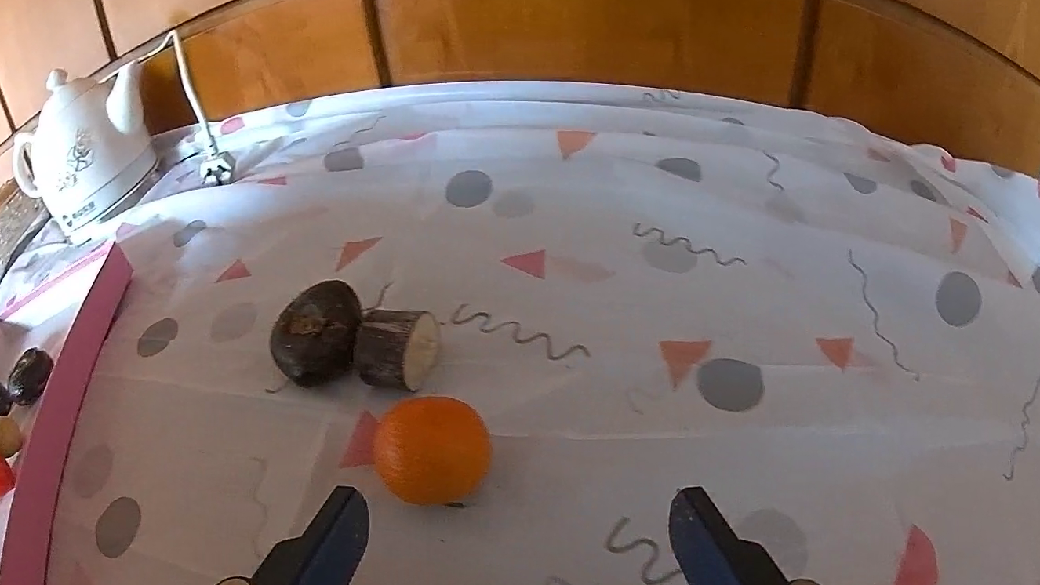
In image terms, the vertical direction the dark round fruit near 316,331 must move to reach the orange near 430,448 is down.
to get centred horizontally in the frame, the dark round fruit near 316,331 needs to go right.
